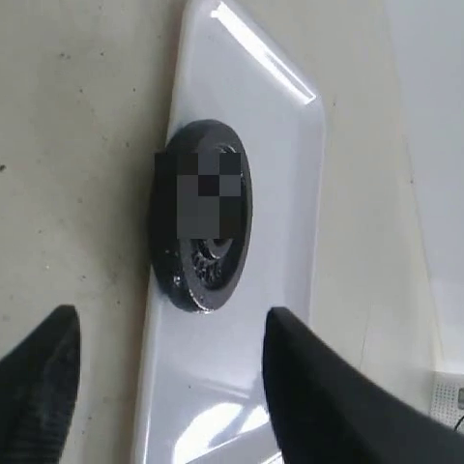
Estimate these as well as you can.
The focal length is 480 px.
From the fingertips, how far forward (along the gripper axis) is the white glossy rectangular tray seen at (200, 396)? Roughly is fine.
Roughly 10 cm.
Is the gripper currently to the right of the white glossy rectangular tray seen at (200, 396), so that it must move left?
No.
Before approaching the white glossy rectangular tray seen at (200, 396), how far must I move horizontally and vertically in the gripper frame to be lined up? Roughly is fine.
1 cm to the right; 11 cm down.
